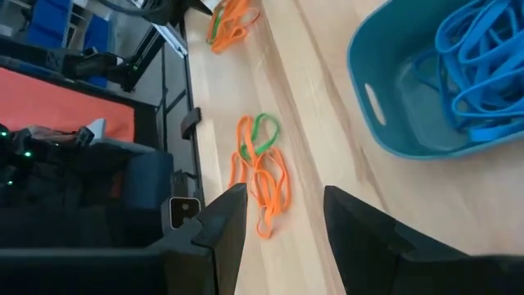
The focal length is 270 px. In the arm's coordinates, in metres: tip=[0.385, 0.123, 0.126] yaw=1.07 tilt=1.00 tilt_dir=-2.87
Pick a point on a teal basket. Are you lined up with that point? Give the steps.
Teal basket: pixel (412, 130)
Spot straight below the gripper: (407, 208)
Offset right in the image: about 0.015 m
Offset up in the image: about 0.055 m
Image right, in the arm's axes = (cos(yaw), sin(yaw)) = (cos(1.07), sin(1.07)) = (0.480, 0.877)
Image up, in the arm's axes = (-sin(yaw), cos(yaw)) = (-0.877, 0.480)
Move = offset right * image right + offset up * image up = 0.015 * (0.480, 0.877) + 0.055 * (-0.877, 0.480) = (-0.041, 0.040) m
Goal = tip + move = (0.385, 0.123) + (-0.041, 0.040) = (0.344, 0.163) m
Distance to move = sqrt((-0.041)^2 + 0.040^2) = 0.057 m
Lined up (within 0.02 m)? 0.057 >= 0.02, so no
